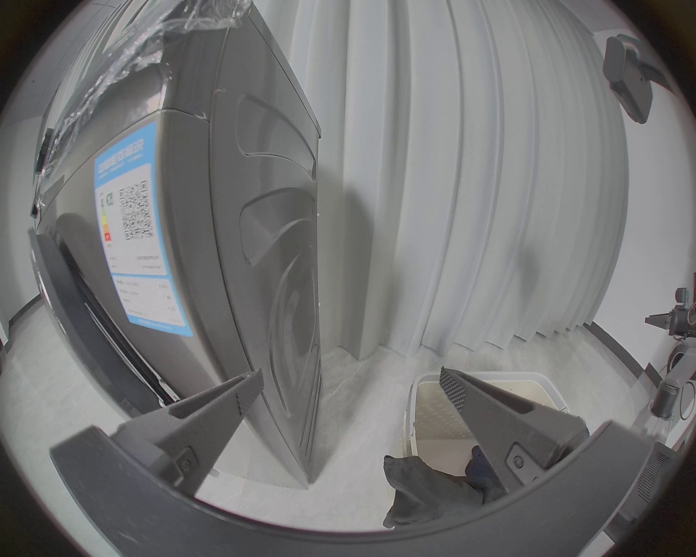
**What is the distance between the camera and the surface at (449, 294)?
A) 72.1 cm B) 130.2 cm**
A)

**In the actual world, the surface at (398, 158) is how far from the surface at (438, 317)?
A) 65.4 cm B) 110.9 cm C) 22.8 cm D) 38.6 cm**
A)

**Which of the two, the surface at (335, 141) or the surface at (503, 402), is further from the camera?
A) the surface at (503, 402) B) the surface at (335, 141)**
B)

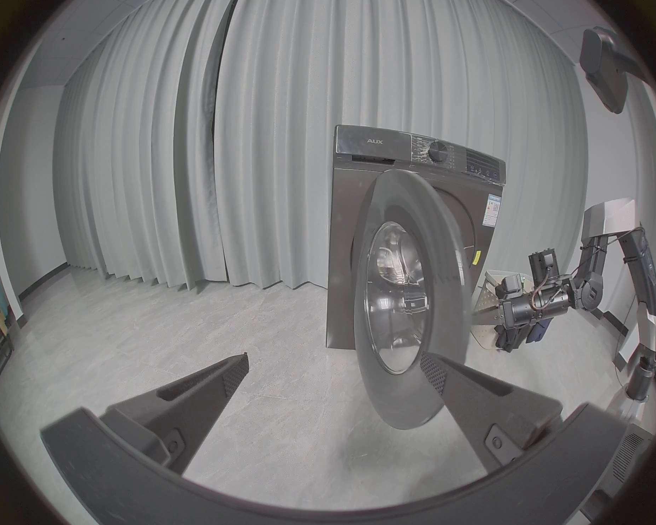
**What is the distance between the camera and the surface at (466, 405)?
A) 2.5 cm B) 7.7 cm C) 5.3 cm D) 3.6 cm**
C)

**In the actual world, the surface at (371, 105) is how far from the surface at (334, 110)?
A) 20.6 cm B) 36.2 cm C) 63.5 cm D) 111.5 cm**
A)

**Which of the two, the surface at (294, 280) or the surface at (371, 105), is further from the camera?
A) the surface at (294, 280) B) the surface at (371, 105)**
A)

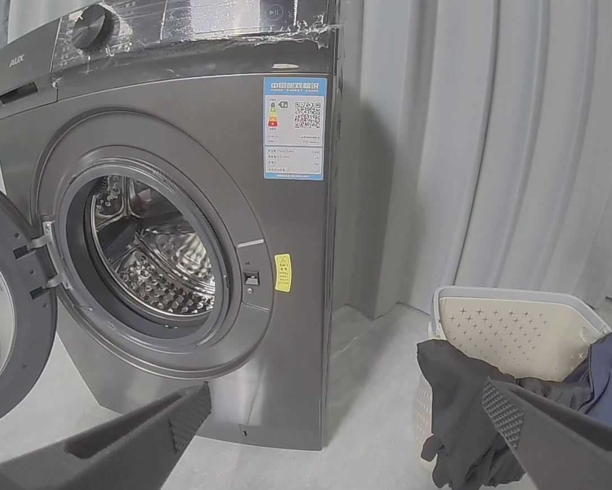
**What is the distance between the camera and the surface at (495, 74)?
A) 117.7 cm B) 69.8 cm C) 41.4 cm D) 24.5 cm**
B)

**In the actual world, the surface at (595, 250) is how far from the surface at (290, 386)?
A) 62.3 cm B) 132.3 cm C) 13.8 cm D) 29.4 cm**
B)

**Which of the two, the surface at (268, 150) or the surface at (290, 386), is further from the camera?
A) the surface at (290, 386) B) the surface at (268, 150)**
A)

